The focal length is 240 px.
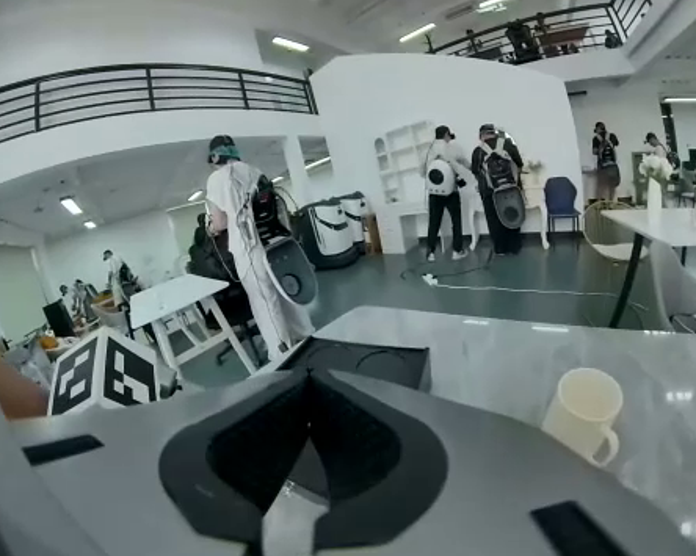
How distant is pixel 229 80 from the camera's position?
2675 millimetres

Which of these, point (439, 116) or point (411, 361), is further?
point (439, 116)

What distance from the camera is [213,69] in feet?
8.128

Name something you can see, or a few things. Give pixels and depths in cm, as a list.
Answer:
- balcony railing (116, 104): 164.0 cm

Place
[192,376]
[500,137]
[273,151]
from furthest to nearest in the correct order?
[273,151] > [500,137] > [192,376]

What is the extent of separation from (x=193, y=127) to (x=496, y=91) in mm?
4111

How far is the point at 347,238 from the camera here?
3.721 meters

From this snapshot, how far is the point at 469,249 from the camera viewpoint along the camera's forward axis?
3183 millimetres

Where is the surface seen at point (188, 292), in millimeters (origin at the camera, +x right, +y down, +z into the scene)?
(-1051, 115, 1373)

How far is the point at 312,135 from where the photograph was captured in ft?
12.990

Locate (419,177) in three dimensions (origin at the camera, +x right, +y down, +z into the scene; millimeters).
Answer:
(1134, -1522, 3459)

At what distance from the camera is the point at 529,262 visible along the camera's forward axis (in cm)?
241.0

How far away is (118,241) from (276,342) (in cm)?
649.0

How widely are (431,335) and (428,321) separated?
0.210 ft

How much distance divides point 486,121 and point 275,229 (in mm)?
3189

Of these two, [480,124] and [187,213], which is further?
[187,213]

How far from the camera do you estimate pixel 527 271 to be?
2.236 meters

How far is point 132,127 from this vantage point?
1.802m
